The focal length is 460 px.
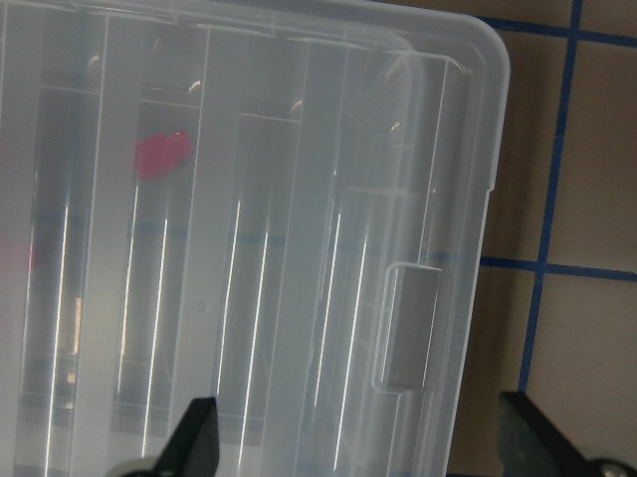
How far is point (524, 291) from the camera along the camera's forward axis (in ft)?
1.585

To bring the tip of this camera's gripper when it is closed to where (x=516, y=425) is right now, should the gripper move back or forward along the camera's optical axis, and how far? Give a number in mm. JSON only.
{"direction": "back", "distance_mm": 27}

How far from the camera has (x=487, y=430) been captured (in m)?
0.494

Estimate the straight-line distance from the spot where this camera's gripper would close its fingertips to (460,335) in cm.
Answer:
15.5

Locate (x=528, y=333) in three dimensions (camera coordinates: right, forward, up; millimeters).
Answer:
(216, 487, -104)

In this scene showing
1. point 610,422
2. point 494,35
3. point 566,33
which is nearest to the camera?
point 494,35

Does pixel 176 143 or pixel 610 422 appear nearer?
pixel 176 143

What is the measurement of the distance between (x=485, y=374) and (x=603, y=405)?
0.139 metres

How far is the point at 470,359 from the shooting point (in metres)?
0.488

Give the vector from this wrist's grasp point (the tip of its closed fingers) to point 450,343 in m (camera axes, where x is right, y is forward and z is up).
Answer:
(0.072, 0.142, -0.011)

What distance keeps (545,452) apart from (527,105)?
42.7 cm

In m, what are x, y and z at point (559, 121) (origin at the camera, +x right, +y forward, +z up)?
(0.241, 0.470, 0.117)

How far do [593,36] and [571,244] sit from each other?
0.214m

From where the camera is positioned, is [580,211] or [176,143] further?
[580,211]

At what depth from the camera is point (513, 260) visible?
48.0cm

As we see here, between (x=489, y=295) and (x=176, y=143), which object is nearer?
(x=176, y=143)

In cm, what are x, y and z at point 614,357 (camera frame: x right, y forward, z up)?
(31.3, 49.4, -13.2)

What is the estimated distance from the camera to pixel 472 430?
493mm

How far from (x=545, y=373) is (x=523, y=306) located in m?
0.078

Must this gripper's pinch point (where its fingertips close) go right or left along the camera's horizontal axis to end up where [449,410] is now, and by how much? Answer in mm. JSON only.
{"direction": "right", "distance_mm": 75}

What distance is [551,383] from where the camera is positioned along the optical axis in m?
0.493

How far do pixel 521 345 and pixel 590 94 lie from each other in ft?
0.885

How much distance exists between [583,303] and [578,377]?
0.265ft

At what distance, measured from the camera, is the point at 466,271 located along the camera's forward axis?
0.296 meters

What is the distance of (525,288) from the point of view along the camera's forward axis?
0.483 meters

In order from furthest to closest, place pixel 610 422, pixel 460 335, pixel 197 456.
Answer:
pixel 610 422 → pixel 460 335 → pixel 197 456

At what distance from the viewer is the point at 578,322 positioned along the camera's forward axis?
48.9 centimetres
